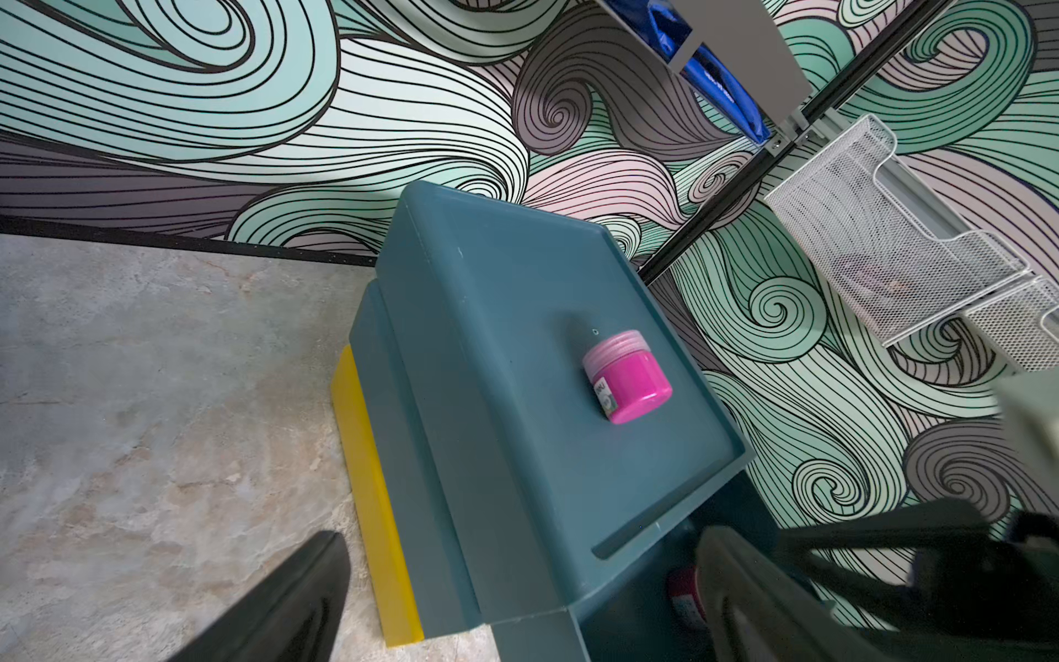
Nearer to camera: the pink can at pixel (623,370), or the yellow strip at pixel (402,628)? The pink can is in front.
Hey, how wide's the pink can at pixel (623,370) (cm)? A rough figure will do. Around 4 cm across.
